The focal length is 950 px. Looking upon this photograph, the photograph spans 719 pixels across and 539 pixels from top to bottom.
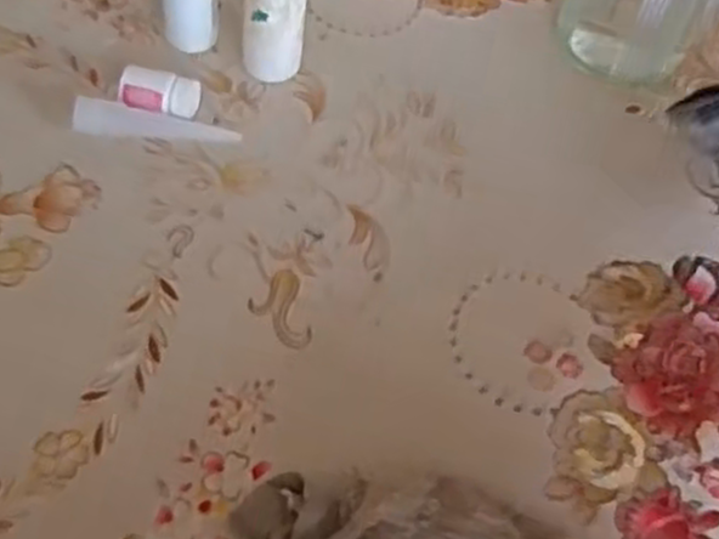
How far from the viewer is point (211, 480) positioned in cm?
45.3

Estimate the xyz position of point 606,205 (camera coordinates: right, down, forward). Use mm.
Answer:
(145, -39, 571)

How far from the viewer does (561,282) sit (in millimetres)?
541

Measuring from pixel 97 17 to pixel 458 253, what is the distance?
29.2 centimetres

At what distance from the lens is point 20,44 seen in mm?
597

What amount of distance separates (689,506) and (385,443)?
150mm

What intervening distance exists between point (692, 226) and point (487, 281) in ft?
0.442

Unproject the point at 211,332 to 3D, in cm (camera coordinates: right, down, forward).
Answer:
(-7.8, 3.2, 49.6)

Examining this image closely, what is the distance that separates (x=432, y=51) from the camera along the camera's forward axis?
629 millimetres

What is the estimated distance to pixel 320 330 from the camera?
0.503 metres

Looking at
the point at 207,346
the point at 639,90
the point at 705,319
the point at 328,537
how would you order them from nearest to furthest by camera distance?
the point at 328,537 → the point at 207,346 → the point at 705,319 → the point at 639,90

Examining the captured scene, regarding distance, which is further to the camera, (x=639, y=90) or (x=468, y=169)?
(x=639, y=90)

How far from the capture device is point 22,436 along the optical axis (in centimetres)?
45.2

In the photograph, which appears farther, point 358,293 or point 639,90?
point 639,90

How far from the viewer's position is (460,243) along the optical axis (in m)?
0.543

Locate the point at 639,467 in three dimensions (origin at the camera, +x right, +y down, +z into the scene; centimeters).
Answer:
(13.8, 9.8, 48.9)

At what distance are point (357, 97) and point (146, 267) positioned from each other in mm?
179

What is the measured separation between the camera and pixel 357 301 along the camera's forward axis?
0.515 metres

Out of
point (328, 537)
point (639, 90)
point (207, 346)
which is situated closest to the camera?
point (328, 537)

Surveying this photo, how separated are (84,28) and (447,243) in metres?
0.282

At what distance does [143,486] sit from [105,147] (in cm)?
21.0

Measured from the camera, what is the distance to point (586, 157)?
587mm

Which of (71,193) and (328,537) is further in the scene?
(71,193)
